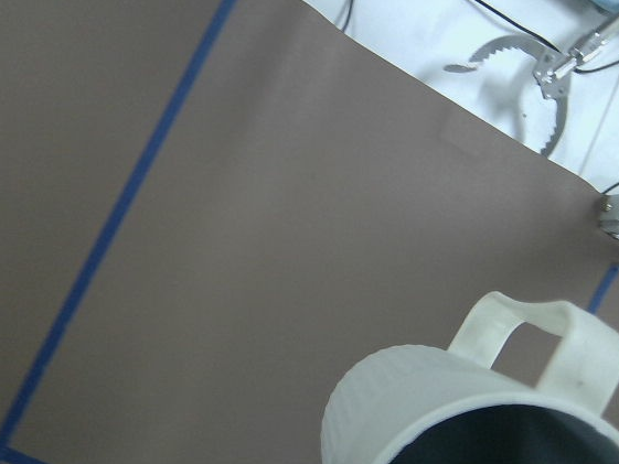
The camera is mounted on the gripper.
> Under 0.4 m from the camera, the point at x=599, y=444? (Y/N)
Y
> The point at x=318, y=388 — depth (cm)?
Close to 41.0 cm.
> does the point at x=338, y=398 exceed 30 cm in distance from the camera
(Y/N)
N
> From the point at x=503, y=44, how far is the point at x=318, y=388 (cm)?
Looks like 39.2 cm.
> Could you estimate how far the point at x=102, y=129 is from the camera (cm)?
Around 37.4 cm.
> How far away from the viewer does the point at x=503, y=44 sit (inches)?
21.0 in, roughly.
